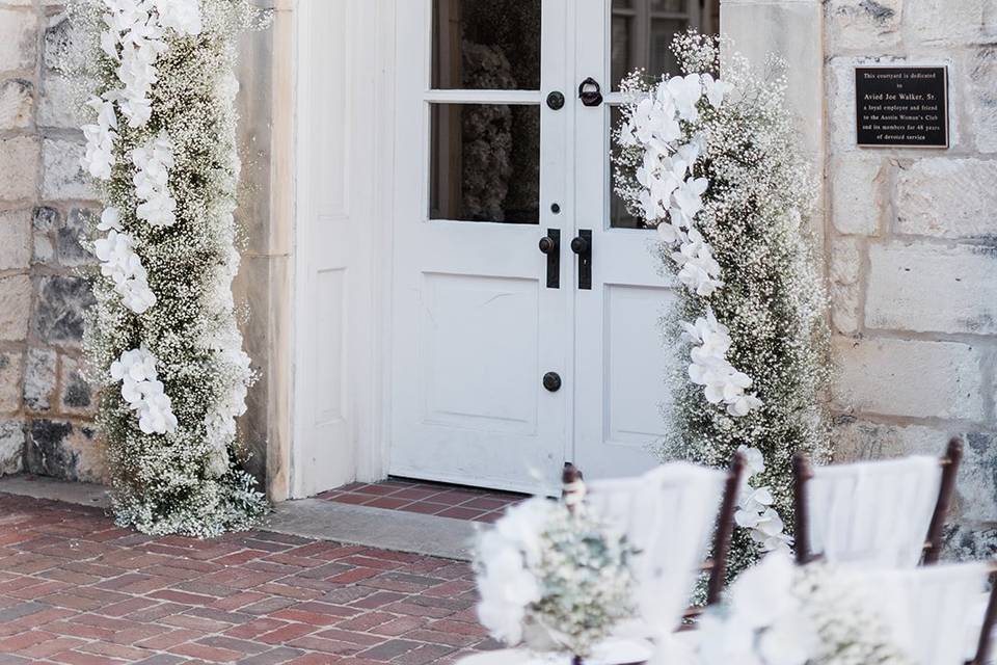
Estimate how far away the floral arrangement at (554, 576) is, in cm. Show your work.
Opposite edges: (472, 554), (636, 554)
Actual size ≈ 23.9 cm
Size in pixels = 636 - 472 = 164 px
Focal length ≈ 2510 px
Depth = focal length · actual size / size in pixels = 2510 · 23.9 / 164 = 365.8 cm
